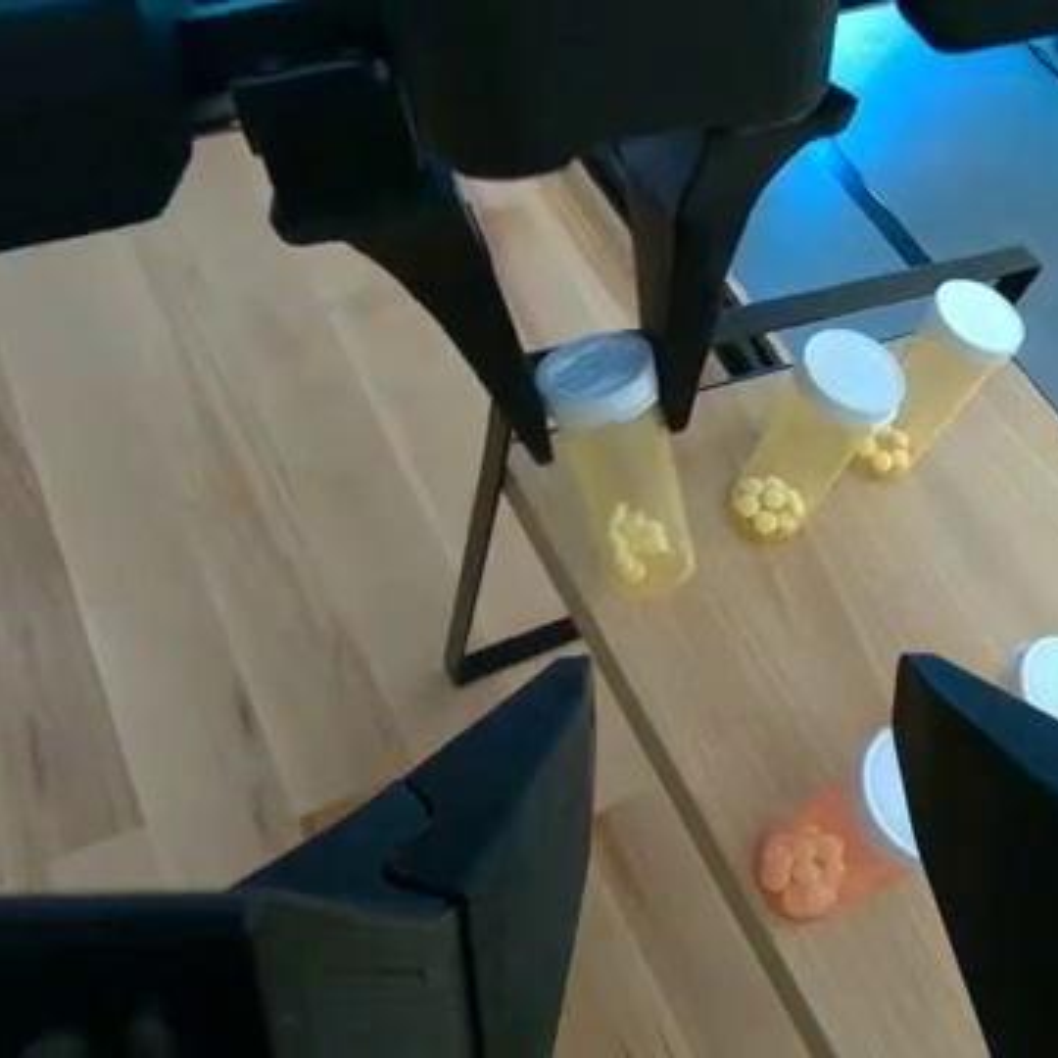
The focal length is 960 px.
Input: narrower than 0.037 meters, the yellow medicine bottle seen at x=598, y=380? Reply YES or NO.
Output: YES
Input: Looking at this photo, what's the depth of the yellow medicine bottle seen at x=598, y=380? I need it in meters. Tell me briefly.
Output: 0.199 meters, roughly.
